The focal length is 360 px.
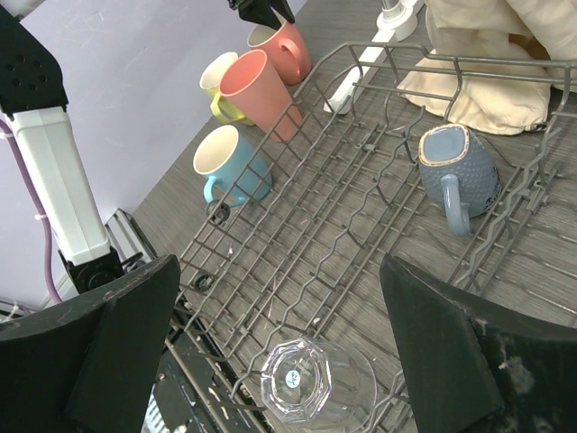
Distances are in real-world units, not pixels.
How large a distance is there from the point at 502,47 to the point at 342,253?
261mm

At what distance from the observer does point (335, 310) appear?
0.40 metres

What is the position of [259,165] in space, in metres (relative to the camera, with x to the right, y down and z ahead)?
(-0.035, -0.080, 0.517)

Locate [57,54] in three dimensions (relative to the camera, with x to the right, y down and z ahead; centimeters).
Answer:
(-39.9, -29.3, 61.7)

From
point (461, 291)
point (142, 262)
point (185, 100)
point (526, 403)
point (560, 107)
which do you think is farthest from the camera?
point (185, 100)

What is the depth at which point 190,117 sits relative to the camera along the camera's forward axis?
803 mm

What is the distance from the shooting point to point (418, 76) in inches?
18.31

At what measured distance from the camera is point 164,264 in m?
0.14

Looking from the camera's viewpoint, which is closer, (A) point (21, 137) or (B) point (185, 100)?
(A) point (21, 137)

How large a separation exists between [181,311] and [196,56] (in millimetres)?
538

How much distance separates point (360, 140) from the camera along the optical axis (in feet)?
1.63

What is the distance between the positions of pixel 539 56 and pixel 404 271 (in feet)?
1.11

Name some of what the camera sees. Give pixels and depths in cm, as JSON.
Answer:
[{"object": "grey mug", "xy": [455, 167], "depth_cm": 30.0}]

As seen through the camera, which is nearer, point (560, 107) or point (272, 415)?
point (560, 107)

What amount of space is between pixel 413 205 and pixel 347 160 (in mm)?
125

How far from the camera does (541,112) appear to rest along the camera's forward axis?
350 mm

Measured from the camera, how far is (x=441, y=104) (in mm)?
429

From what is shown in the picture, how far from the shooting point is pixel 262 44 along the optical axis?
0.56m
